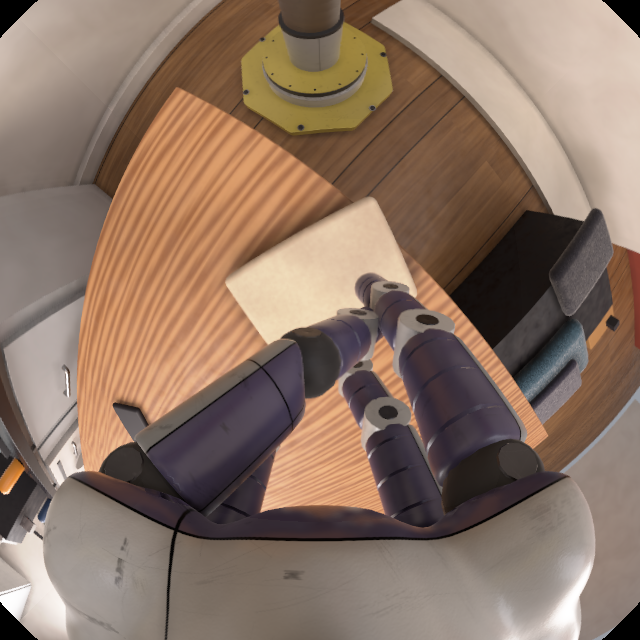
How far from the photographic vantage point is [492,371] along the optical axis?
33.7 cm

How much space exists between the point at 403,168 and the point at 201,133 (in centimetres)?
86.4

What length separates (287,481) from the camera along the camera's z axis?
1.534 ft

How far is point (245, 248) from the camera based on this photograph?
268 millimetres

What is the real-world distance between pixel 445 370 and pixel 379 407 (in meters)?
0.073

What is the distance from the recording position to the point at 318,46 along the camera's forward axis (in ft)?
1.352

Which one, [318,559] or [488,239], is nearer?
[318,559]

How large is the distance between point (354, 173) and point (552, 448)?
128.34 inches

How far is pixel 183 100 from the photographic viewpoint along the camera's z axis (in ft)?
0.614

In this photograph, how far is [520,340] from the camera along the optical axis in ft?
2.223

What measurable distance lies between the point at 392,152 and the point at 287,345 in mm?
1012

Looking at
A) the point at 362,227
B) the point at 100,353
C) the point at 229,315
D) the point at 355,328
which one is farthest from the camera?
the point at 100,353

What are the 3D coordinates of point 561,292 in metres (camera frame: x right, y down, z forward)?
(0.754, -0.086, 0.548)

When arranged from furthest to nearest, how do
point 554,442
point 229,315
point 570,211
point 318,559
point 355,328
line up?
point 554,442 → point 570,211 → point 229,315 → point 355,328 → point 318,559

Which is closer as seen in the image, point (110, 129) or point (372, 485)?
point (372, 485)

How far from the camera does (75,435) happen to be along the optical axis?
2.561 feet

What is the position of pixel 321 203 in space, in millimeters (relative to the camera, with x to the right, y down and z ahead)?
(2, -120, 246)

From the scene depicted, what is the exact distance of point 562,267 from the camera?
0.515 m

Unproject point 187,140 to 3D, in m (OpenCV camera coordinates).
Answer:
(-0.148, -0.200, 0.211)

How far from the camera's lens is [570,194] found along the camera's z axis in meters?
0.741

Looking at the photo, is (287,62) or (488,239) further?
(488,239)

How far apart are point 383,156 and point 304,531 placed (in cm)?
105.6

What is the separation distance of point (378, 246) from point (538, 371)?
33.06 inches
